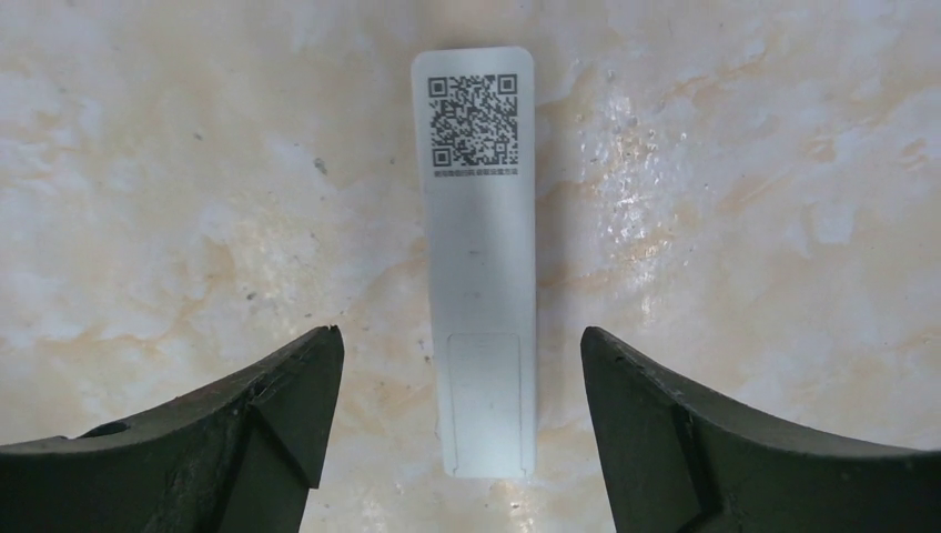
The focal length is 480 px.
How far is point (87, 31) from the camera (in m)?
0.158
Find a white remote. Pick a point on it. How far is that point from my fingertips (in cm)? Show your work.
Where the fingertips would meet: pixel (457, 336), depth: about 14.9 cm
White remote: pixel (472, 83), depth: about 13.7 cm
Forward = object depth - fingertip depth = 13.7 - 14.9 = -1.2 cm
Right of the fingertips: about 0.4 cm
Down from the fingertips: about -7.4 cm
Total distance = sqrt(forward^2 + right^2 + down^2) = sqrt((-1.2)^2 + 0.4^2 + (-7.4)^2) = 7.5 cm
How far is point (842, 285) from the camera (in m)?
0.170
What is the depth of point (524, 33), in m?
0.150
